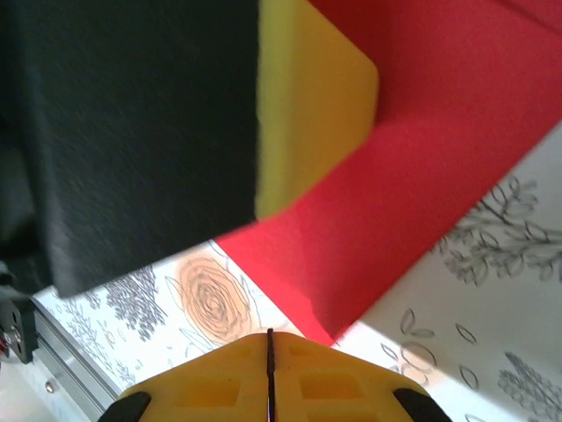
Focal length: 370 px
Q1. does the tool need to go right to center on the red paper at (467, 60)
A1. yes

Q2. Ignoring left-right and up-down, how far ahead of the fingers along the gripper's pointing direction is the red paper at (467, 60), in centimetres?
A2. It's 0.6 centimetres.

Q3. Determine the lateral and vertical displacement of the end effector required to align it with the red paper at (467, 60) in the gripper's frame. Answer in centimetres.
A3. Move the gripper 3.8 centimetres right and 6.8 centimetres up.

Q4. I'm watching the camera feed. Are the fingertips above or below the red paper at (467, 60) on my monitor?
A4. In the 2D image, the fingertips are below the red paper at (467, 60).

